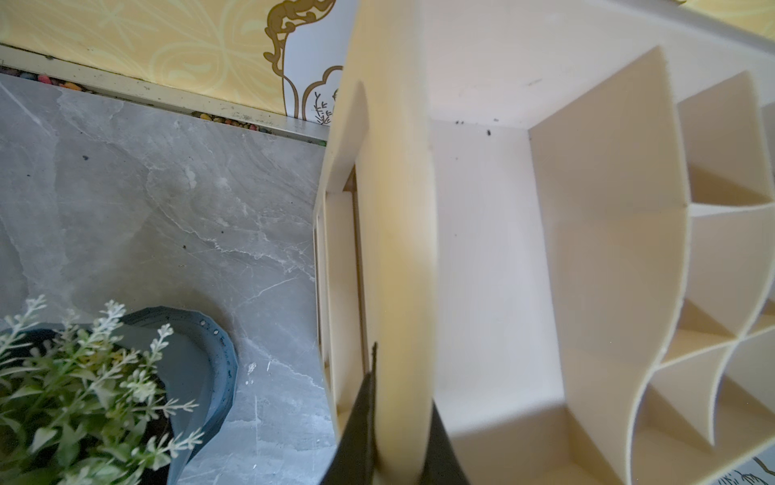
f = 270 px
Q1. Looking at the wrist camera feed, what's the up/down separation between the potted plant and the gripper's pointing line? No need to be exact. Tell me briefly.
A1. About 41 mm down.

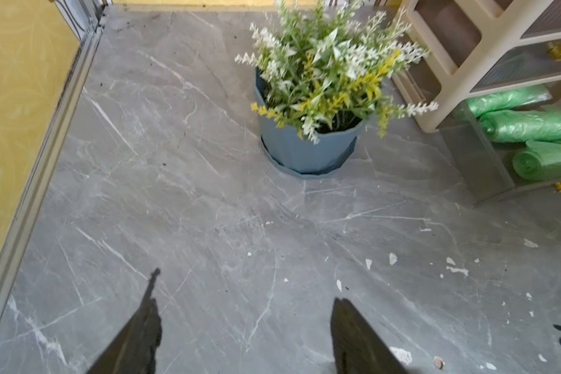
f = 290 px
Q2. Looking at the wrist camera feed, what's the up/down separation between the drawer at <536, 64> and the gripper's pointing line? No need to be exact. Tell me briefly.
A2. About 21 mm up.

